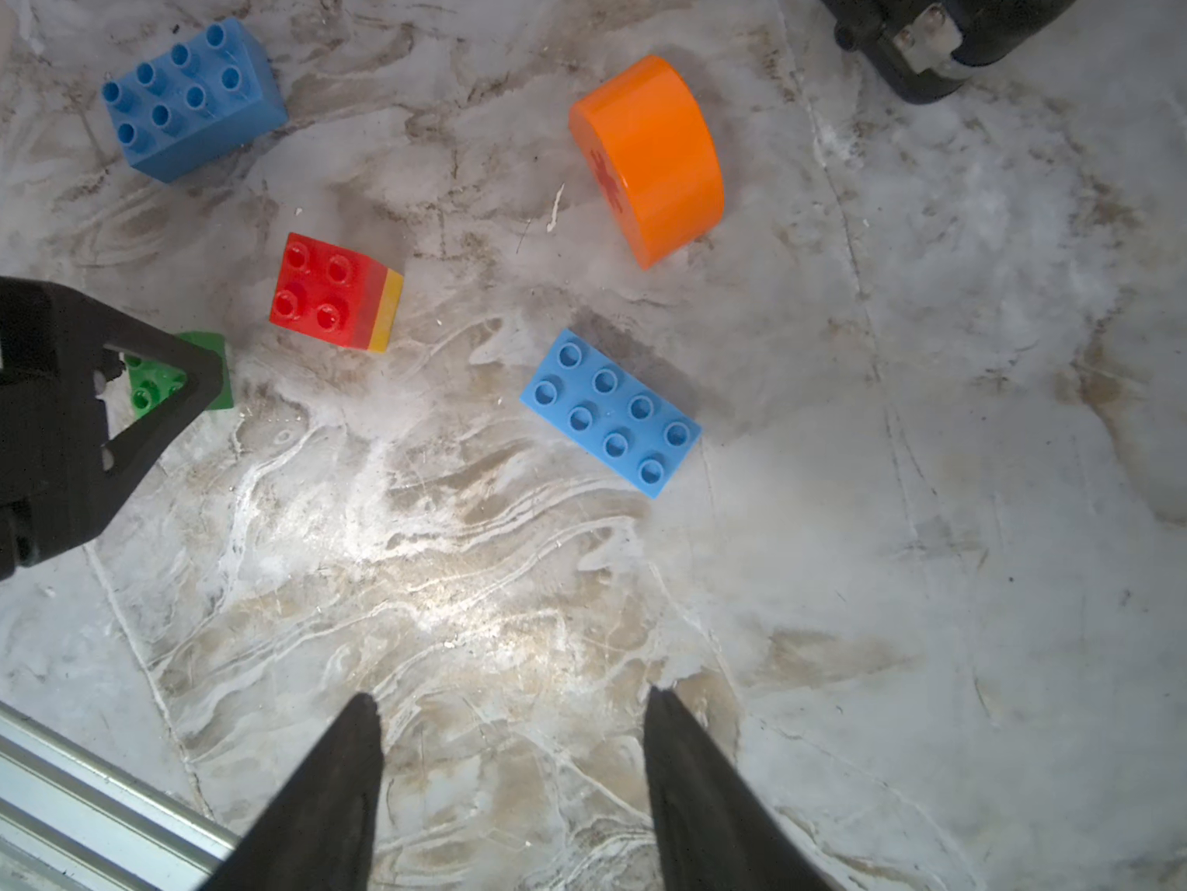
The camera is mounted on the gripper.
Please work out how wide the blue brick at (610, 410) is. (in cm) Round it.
Roughly 3 cm.
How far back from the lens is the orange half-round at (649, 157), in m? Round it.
I'd estimate 0.17 m.
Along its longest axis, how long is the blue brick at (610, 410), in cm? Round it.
My estimate is 6 cm.
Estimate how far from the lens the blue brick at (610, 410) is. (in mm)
Close to 199 mm.
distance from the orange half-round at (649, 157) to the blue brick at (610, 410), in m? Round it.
approx 0.08 m
